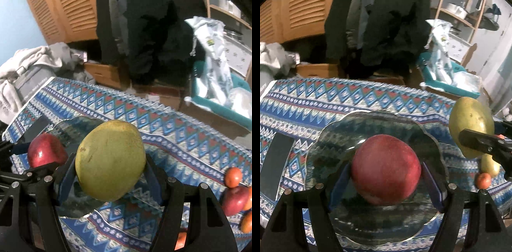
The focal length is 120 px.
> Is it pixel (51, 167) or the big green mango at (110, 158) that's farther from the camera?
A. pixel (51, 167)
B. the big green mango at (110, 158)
A
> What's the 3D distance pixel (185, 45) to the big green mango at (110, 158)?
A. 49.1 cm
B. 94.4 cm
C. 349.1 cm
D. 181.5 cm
A
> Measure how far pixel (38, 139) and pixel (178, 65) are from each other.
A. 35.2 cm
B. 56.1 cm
B
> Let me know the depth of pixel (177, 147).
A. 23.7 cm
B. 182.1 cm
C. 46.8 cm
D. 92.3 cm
A
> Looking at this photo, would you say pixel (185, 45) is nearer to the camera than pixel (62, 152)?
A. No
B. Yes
A
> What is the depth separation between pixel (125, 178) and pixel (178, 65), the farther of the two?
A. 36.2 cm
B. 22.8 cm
A
